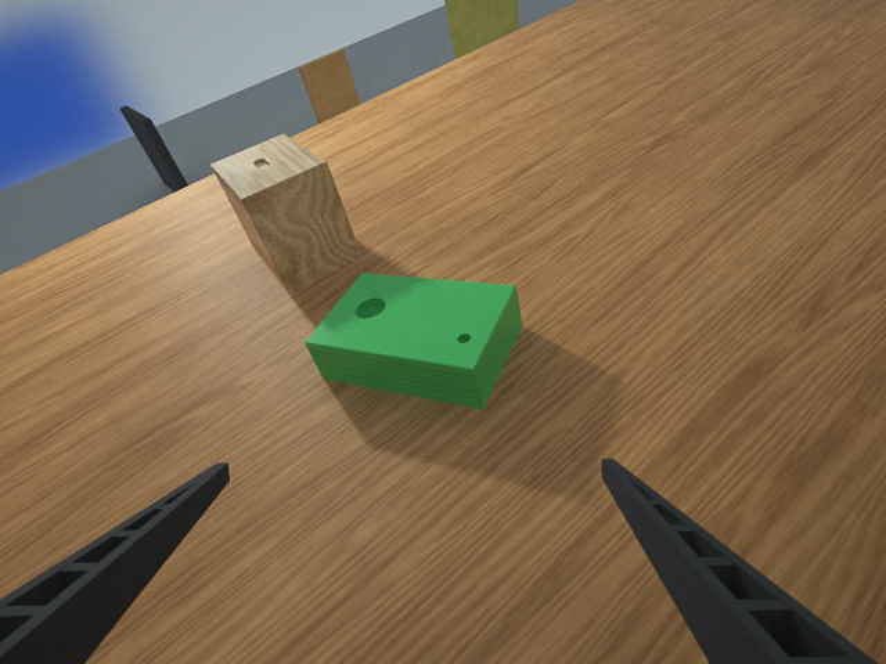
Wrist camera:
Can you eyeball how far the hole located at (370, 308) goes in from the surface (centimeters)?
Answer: 0.5
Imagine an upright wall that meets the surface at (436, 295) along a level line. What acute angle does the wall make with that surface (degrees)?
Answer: 90
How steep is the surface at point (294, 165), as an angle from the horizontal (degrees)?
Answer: 0
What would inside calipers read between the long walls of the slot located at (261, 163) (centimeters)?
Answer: 0.8
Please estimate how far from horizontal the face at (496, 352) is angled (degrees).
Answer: 90
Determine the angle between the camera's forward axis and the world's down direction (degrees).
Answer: 50
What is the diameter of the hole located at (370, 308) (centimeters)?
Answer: 1.7
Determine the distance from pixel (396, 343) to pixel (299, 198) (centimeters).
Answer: 13.9
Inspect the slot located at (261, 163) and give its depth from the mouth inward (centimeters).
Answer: 0.3
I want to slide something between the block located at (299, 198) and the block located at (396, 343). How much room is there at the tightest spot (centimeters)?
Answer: 6.3
